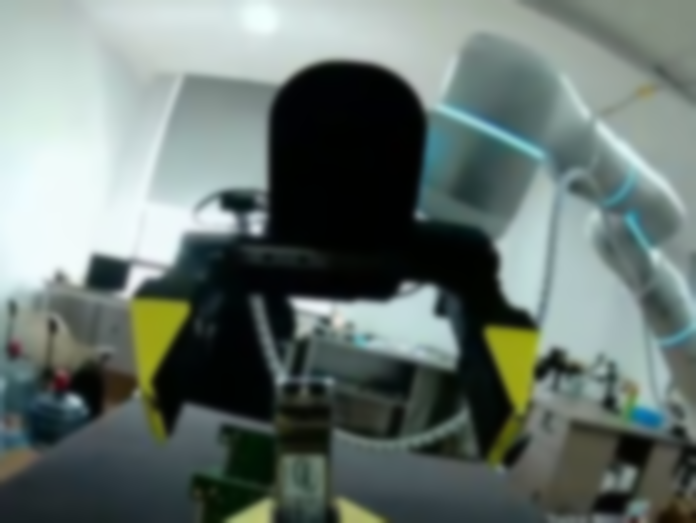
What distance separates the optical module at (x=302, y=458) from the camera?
9 cm
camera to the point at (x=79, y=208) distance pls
260 cm
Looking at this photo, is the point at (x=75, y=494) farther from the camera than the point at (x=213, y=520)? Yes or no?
Yes
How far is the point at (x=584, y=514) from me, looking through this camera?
162 cm
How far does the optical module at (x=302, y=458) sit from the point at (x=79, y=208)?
320 cm
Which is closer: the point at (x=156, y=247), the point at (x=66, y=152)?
The point at (x=66, y=152)
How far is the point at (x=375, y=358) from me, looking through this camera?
292 cm
